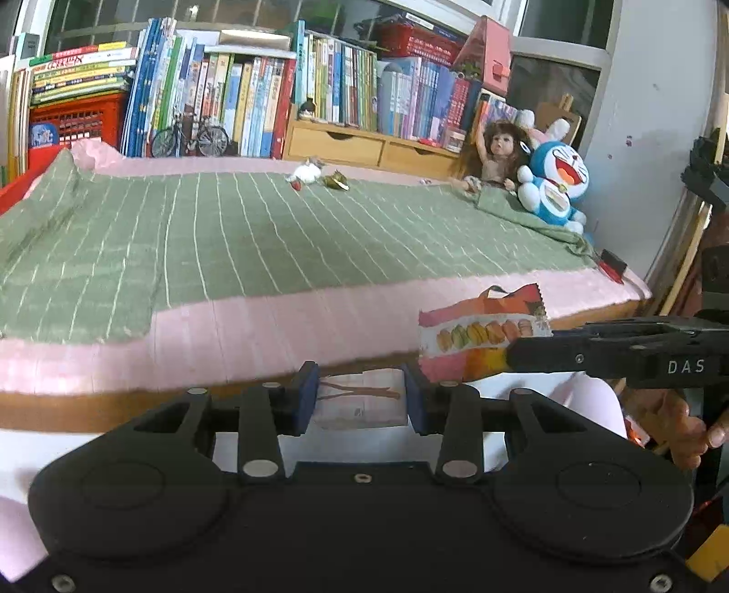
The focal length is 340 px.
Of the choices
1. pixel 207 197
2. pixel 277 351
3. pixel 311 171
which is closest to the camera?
pixel 277 351

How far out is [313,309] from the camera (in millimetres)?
267

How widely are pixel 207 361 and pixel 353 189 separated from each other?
448mm

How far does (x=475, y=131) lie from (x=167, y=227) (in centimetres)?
83.1

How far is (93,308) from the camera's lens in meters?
0.192

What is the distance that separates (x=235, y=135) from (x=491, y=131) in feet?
2.095

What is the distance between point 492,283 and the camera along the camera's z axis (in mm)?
387

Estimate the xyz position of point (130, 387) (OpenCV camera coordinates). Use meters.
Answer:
(-0.136, 0.058, 0.164)

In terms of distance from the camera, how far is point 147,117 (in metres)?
0.514

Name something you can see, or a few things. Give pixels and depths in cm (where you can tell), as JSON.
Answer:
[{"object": "pale paper scrap", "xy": [359, 400]}, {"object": "bed", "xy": [273, 327], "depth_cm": 23.8}]

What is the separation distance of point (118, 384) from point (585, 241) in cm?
81.4

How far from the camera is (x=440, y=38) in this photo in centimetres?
73.4

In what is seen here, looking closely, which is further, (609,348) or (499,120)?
(499,120)

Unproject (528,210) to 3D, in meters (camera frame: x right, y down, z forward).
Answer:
(0.379, -0.180, 0.702)

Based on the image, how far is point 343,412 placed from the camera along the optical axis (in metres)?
0.119

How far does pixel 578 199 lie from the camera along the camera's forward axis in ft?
2.340

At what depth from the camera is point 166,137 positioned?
56.0cm

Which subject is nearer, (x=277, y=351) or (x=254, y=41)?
(x=277, y=351)
